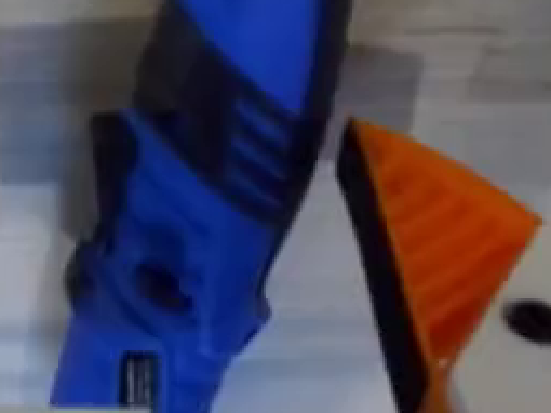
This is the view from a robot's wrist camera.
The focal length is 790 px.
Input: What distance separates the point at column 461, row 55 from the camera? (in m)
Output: 0.218 meters
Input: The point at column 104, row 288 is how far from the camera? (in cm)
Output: 19.7 centimeters
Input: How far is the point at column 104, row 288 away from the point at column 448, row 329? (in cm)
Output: 10.0 centimeters
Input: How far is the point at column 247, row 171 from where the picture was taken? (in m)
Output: 0.183 meters
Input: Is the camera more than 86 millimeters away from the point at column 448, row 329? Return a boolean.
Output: true
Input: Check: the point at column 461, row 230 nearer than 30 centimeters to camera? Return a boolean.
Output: true
